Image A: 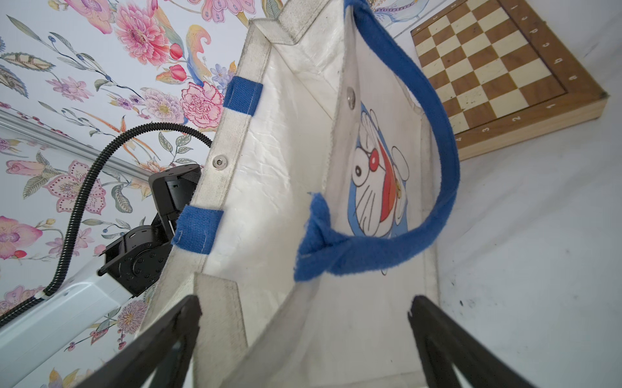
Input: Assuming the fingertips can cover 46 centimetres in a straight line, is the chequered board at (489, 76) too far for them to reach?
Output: no
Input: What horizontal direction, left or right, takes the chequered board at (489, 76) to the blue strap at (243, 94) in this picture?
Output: left
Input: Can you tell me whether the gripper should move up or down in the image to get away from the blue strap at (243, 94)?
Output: down
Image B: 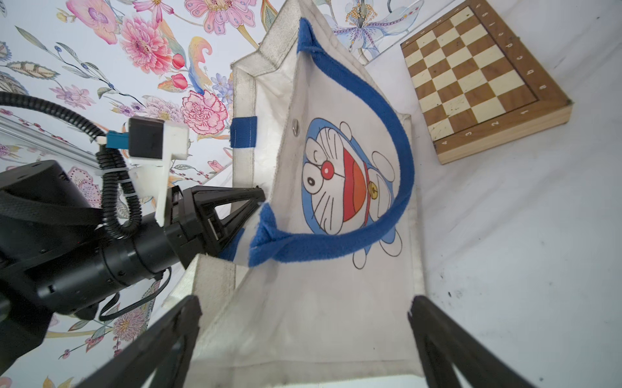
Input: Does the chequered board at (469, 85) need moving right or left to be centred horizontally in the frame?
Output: left
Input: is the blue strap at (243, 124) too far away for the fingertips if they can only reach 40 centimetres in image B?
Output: no
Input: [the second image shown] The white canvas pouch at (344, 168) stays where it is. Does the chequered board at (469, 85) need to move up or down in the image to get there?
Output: down
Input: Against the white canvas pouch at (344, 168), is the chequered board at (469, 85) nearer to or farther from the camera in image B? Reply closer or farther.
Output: farther
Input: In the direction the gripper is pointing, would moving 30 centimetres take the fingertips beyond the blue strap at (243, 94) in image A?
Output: yes
